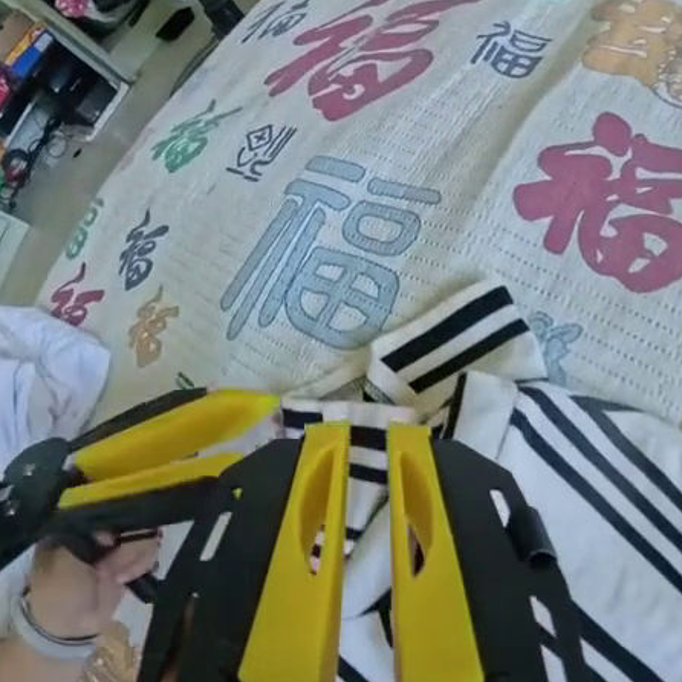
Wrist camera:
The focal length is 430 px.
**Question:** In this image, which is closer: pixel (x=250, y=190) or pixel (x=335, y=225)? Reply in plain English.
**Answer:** In the depth comparison of pixel (x=250, y=190) and pixel (x=335, y=225), the closer one is pixel (x=335, y=225).

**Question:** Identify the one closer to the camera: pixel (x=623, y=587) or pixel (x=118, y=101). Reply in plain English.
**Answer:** Checking pixel (x=623, y=587) against pixel (x=118, y=101), the one with less depth is pixel (x=623, y=587).

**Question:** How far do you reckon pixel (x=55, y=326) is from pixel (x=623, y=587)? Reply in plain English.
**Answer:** The distance of pixel (x=55, y=326) from pixel (x=623, y=587) is about 0.607 metres.

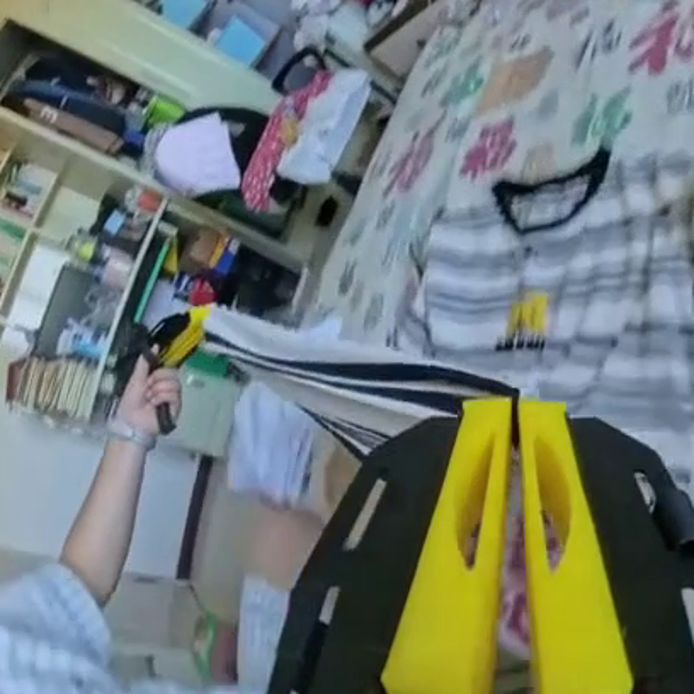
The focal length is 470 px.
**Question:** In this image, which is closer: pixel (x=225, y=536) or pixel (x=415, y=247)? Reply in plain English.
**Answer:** In the depth comparison of pixel (x=225, y=536) and pixel (x=415, y=247), the closer one is pixel (x=415, y=247).

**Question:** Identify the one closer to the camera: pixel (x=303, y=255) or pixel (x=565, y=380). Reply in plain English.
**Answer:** Checking pixel (x=303, y=255) against pixel (x=565, y=380), the one with less depth is pixel (x=565, y=380).

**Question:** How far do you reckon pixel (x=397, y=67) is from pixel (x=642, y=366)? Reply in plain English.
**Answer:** The distance of pixel (x=397, y=67) from pixel (x=642, y=366) is about 2.305 metres.

